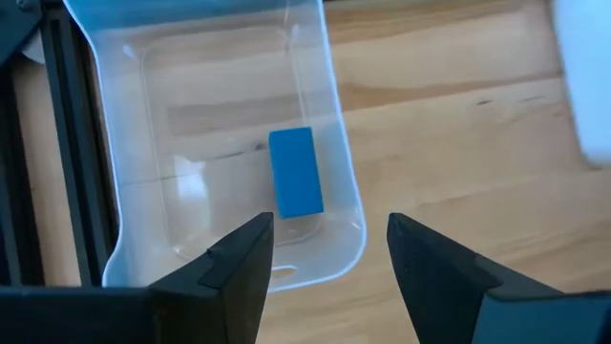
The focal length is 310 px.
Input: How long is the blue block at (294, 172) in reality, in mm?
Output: Roughly 61 mm at its longest.
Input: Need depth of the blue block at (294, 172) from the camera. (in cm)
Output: 21.7 cm or so.
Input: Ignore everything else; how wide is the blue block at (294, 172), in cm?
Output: 3.1 cm
